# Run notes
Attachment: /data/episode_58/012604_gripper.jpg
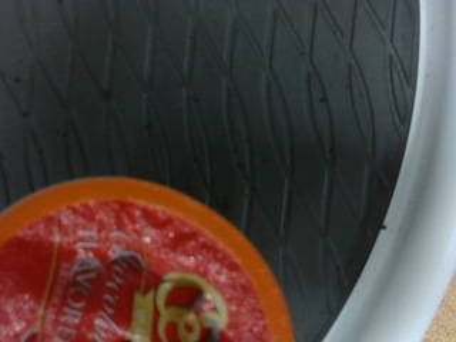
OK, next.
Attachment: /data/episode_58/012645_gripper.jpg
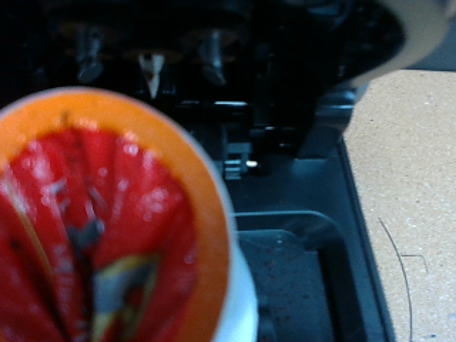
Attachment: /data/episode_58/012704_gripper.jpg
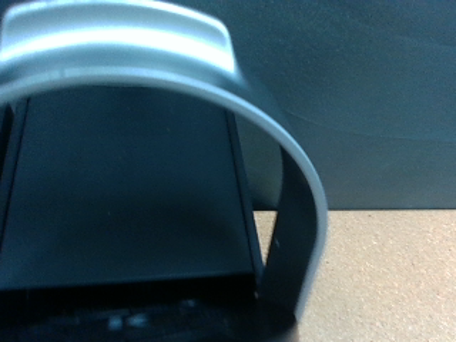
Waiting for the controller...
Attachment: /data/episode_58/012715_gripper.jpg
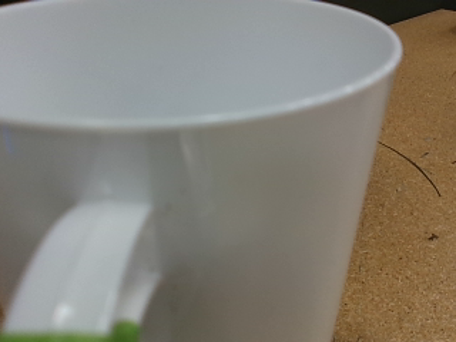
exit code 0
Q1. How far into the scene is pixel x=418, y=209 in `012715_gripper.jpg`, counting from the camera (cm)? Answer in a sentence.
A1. The estimated depth of pixel x=418, y=209 in `012715_gripper.jpg` from the camera is 33.8cm.

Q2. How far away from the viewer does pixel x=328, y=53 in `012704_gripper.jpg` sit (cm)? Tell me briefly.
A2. The camera is separated from pixel x=328, y=53 in `012704_gripper.jpg` by 36.0cm.

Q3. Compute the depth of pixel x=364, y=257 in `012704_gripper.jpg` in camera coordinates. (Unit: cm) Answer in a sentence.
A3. Relative to the camera, pixel x=364, y=257 in `012704_gripper.jpg` sits at a depth of 57.1cm.

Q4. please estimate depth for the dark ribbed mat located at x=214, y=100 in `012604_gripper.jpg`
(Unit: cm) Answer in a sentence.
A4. From where the picture was taken, the dark ribbed mat located at x=214, y=100 in `012604_gripper.jpg` is about 10.8cm away.

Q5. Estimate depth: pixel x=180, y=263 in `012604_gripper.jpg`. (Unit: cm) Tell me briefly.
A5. Pixel x=180, y=263 in `012604_gripper.jpg` appears at a camera distance of 6.5cm.

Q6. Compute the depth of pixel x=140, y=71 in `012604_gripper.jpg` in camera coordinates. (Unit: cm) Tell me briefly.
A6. Pixel x=140, y=71 in `012604_gripper.jpg` is at a depth of 10.8cm.

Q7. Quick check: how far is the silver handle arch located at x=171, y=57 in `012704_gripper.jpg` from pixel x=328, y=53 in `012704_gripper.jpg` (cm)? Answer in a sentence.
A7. The distance of the silver handle arch located at x=171, y=57 in `012704_gripper.jpg` from pixel x=328, y=53 in `012704_gripper.jpg` is about 28.7cm.

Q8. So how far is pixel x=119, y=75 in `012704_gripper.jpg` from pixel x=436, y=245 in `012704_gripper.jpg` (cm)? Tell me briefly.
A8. From pixel x=119, y=75 in `012704_gripper.jpg` to pixel x=436, y=245 in `012704_gripper.jpg` it is 60.5cm.

